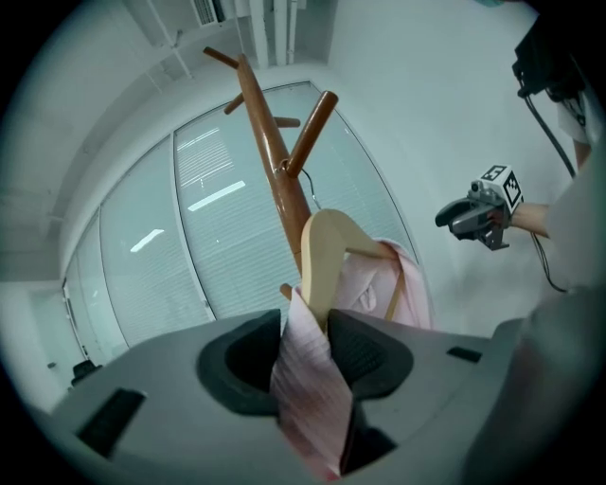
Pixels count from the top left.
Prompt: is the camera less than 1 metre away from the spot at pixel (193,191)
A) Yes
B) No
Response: A) Yes

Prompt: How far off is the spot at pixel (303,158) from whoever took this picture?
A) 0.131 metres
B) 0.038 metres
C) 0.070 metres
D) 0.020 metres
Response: A) 0.131 metres

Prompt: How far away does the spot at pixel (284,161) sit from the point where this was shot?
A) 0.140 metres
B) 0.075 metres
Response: A) 0.140 metres

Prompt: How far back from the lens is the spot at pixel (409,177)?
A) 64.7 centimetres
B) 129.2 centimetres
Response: A) 64.7 centimetres

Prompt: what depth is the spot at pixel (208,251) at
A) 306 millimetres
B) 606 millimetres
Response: B) 606 millimetres

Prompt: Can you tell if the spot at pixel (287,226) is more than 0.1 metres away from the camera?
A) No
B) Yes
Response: B) Yes

